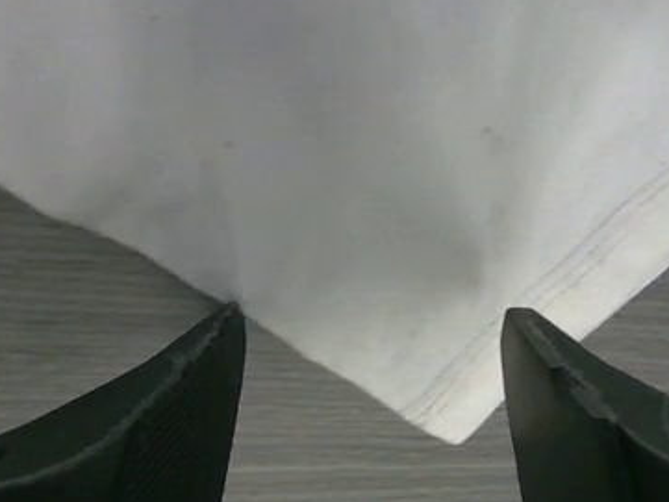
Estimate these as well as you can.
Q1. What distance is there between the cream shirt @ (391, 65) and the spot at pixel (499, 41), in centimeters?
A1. 2.0 centimeters

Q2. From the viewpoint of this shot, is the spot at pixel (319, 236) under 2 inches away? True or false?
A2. false

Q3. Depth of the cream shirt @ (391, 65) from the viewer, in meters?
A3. 0.127 meters

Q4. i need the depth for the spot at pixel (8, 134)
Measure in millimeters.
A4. 123 millimeters

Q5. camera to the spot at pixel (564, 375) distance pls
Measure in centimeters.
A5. 10.4 centimeters

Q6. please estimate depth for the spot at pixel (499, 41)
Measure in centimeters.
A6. 12.8 centimeters

